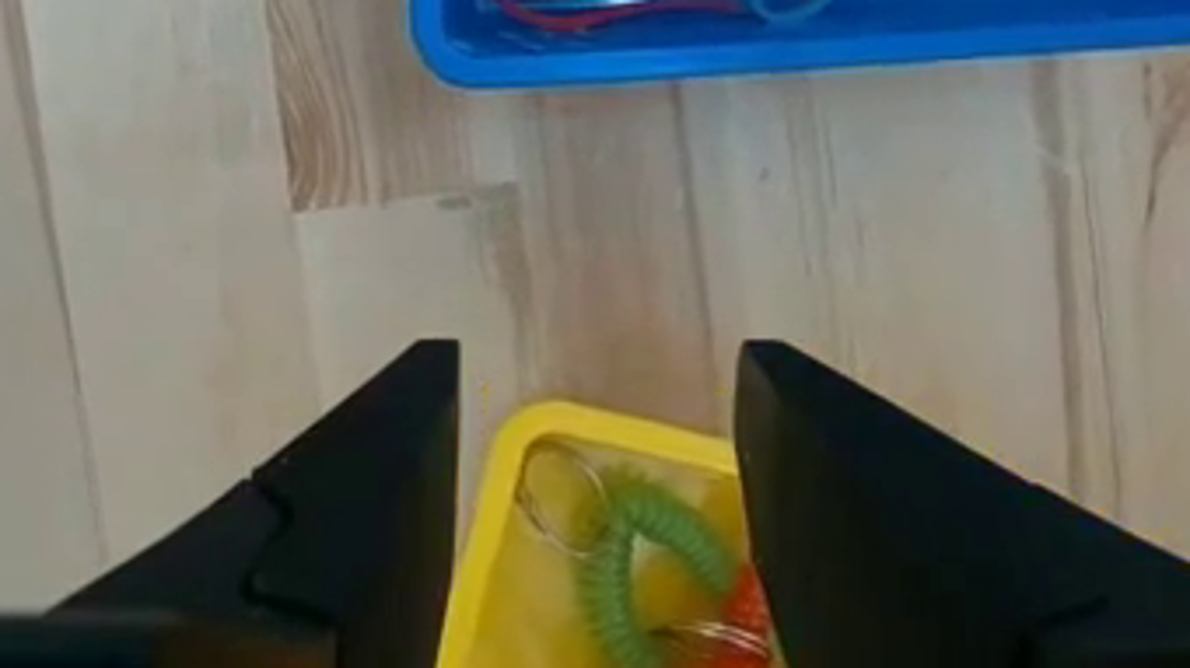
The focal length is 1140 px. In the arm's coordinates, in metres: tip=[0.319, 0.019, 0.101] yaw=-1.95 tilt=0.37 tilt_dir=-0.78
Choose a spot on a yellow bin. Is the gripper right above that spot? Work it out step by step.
Yellow bin: pixel (544, 603)
Going straight down, the gripper lands at: (461, 273)
Offset right in the image ≈ 0.016 m
Offset up in the image ≈ -0.066 m
Image right, in the arm's axes = (cos(yaw), sin(yaw)) = (cos(-1.95), sin(-1.95)) = (-0.370, -0.929)
Image up, in the arm's axes = (-sin(yaw), cos(yaw)) = (0.929, -0.370)
Move = offset right × image right + offset up × image up = 0.016 × (-0.370, -0.929) + (-0.066) × (0.929, -0.370) = (-0.067, 0.010) m
Target = tip + move = (0.319, 0.019) + (-0.067, 0.010) = (0.252, 0.029) m
Length of the move = √((-0.067)² + 0.010²) = 0.068 m
Lined up (within 0.02 m)? 0.068 ≥ 0.02, so no
